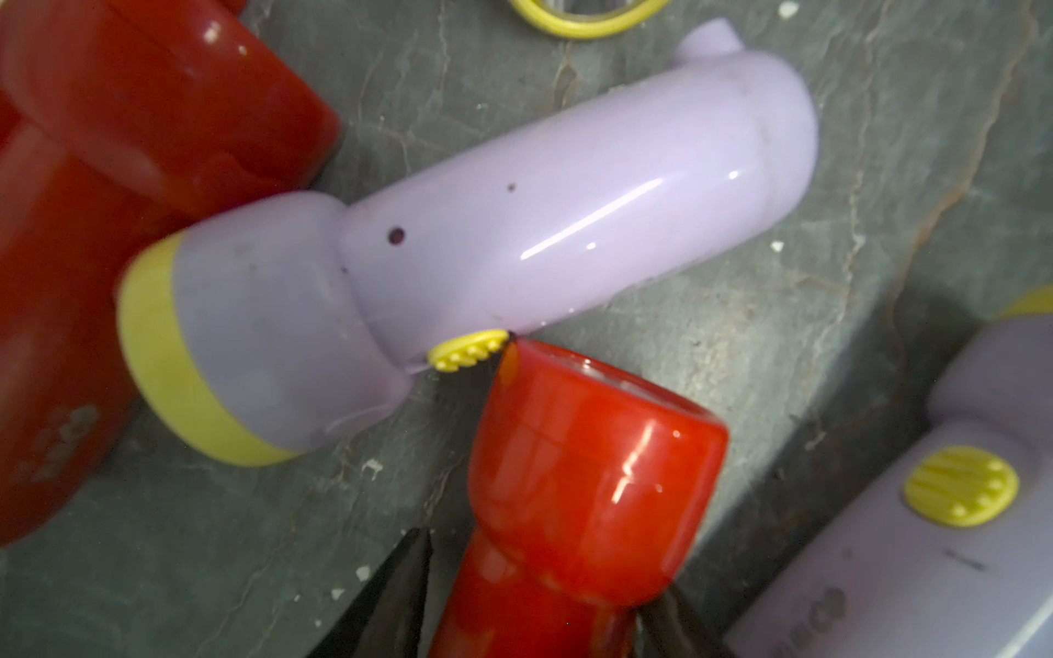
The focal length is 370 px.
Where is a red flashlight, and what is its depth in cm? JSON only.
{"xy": [598, 455], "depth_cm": 5.7}
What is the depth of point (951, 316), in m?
0.10
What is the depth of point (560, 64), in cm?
9.8
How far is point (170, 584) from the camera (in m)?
0.10
